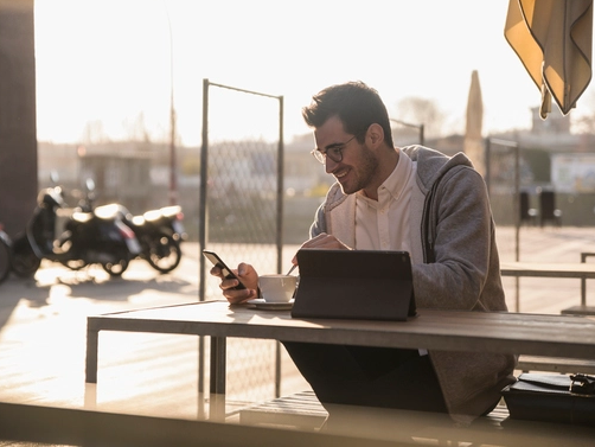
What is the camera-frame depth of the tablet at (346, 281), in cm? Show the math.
Opposite edges: (297, 287), (414, 289)
Physical size across the line of sight ≈ 25.4 cm
Size in pixels = √((414 - 297)² + (289 - 287)²) = 117 px
Focal length ≈ 1280 px
Distance from the camera = focal length × physical size / size in pixels = 1280 × 25.4 / 117 = 277.9 cm
